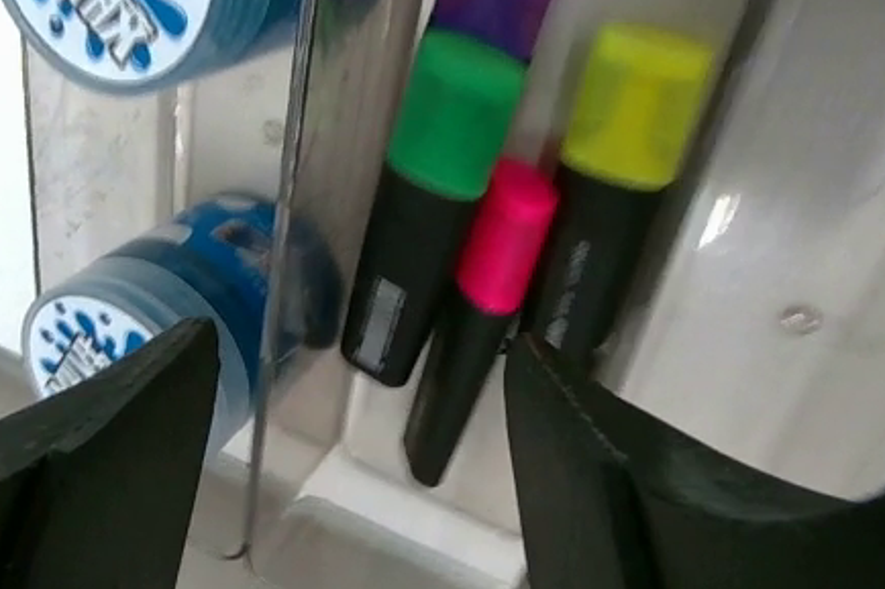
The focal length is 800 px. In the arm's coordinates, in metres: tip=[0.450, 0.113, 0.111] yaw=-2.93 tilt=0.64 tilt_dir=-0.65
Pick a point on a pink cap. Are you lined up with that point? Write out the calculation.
Pink cap: pixel (500, 255)
Where the gripper would land if lowered straight down: (478, 233)
Gap right in the picture ≈ 0.006 m
Gap up in the picture ≈ -0.004 m
Picture right, in the arm's axes = (cos(yaw), sin(yaw)) = (cos(-2.93), sin(-2.93)) = (-0.978, -0.210)
Picture up, in the arm's axes = (-sin(yaw), cos(yaw)) = (0.210, -0.978)
Move = gap right · picture right + gap up · picture up = 0.006 · (-0.978, -0.210) + (-0.004) · (0.210, -0.978) = (-0.007, 0.003) m
Target = tip + move = (0.450, 0.113) + (-0.007, 0.003) = (0.443, 0.116) m
Length of the move = √((-0.007)² + 0.003²) = 0.008 m
Lined up (within 0.02 m)? 0.008 < 0.02, so yes
